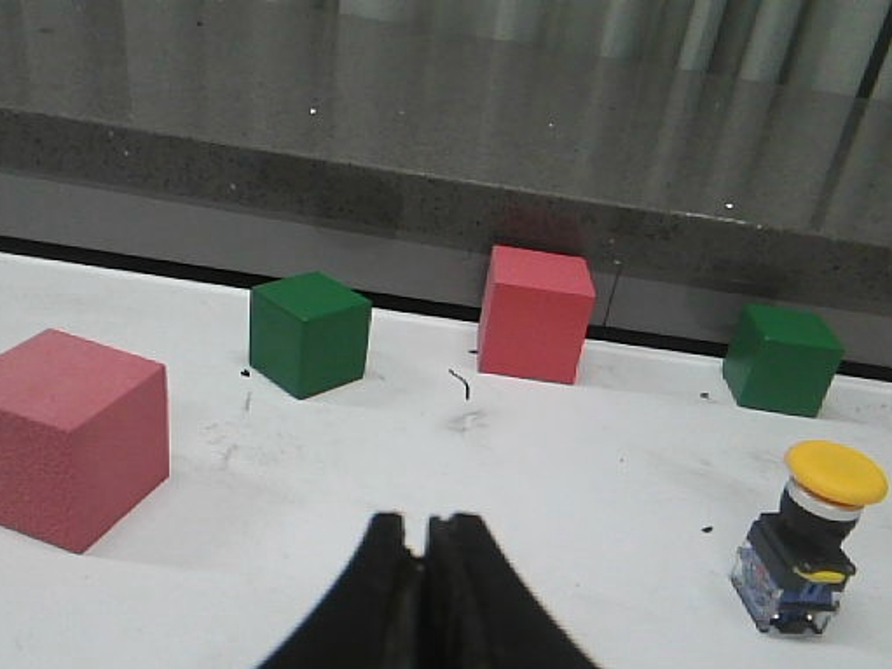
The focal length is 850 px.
From the lens, the smaller pink-red cube near (538, 313) is about 495 millimeters away.
The true width of the smaller pink-red cube near (538, 313) is 61 millimeters.
As far as I can tell, the large pink-red cube near (56, 435) is 313 millimeters from the camera.
In camera coordinates, the green cube near (782, 358) has a depth of 506 millimeters.
